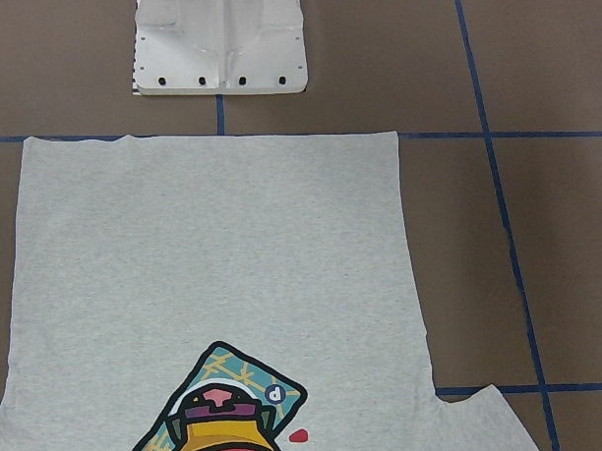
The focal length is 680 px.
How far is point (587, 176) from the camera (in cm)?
100.7
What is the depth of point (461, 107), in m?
1.050
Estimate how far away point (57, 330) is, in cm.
85.9
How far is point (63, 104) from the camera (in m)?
1.015
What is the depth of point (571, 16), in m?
1.136
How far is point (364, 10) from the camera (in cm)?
112.3
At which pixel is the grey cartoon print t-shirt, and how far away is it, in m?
(219, 424), 0.814 m
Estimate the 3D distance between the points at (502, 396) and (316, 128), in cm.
47.1
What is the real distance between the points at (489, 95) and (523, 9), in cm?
20.4
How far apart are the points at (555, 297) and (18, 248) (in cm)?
72.5
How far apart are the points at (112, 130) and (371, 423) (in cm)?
56.8
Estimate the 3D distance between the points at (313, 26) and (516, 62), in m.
0.331
